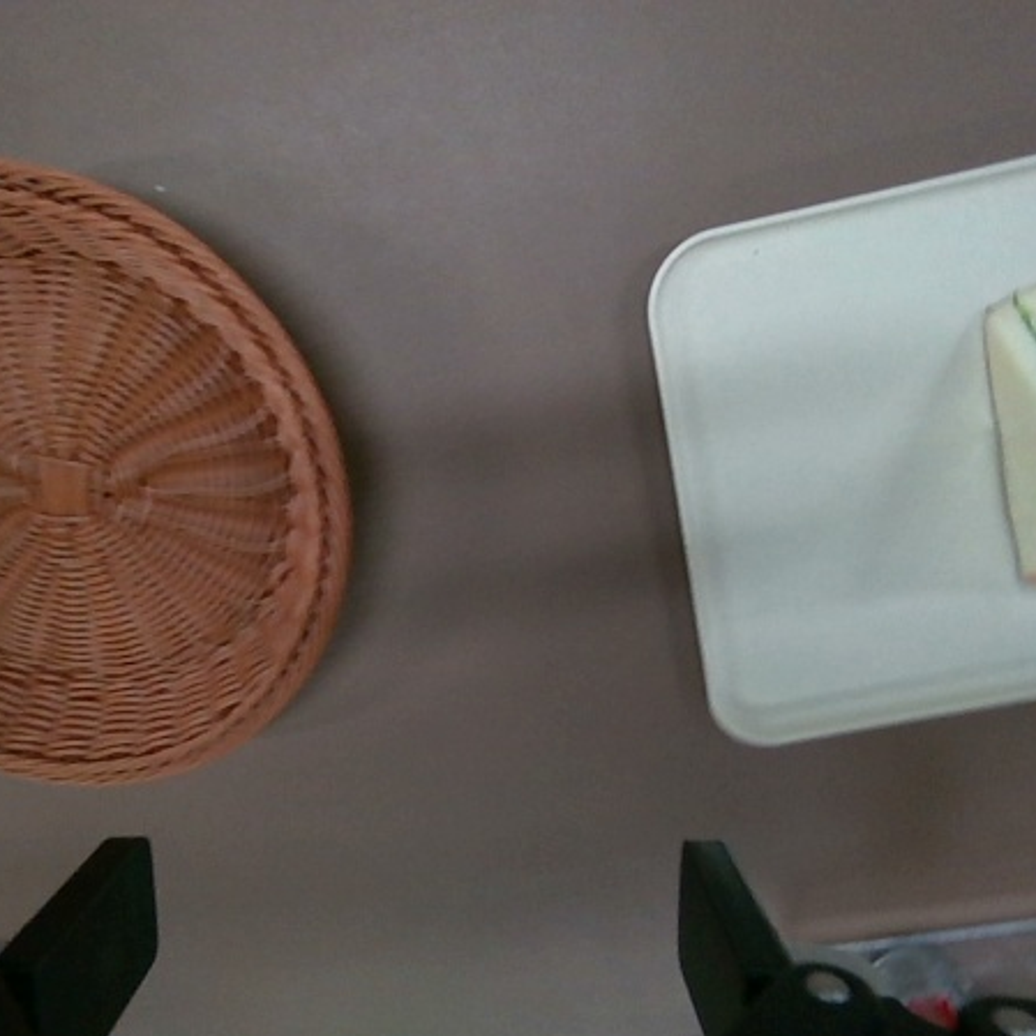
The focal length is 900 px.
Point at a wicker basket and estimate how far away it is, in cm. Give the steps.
Pixel: (51, 513)
Edge pixels: (48, 169), (48, 778)
Span in the image = 778 − 169 = 609 px
Actual span ≈ 28.8 cm
Distance = focal length × actual span ÷ span in the image = 900 × 28.8 ÷ 609 = 42.6 cm
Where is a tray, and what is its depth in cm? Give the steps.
Pixel: (861, 598)
Edge pixels: (926, 182), (1016, 700)
Span in the image = √((1016 − 926)² + (700 − 182)²) = 526 px
Actual span ≈ 26.6 cm
Distance = focal length × actual span ÷ span in the image = 900 × 26.6 ÷ 526 = 45.5 cm
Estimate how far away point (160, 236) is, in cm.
36.1
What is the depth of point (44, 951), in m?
0.113
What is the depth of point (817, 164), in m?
0.395
